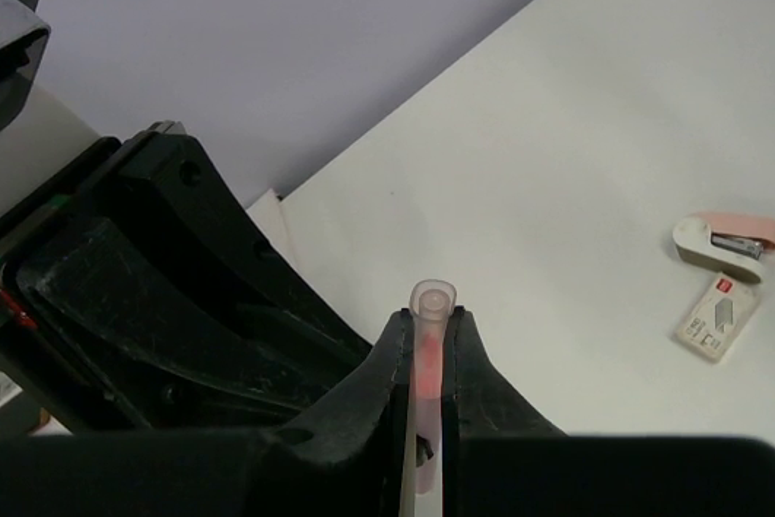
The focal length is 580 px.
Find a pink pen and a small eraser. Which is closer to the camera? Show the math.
Pink pen: at (432, 301), depth ≈ 14.3 cm
Small eraser: at (718, 317), depth ≈ 37.4 cm
Compare the depths: 14.3 < 37.4
Closer: pink pen
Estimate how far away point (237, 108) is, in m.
0.627
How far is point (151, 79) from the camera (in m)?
0.571
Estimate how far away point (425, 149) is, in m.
0.600
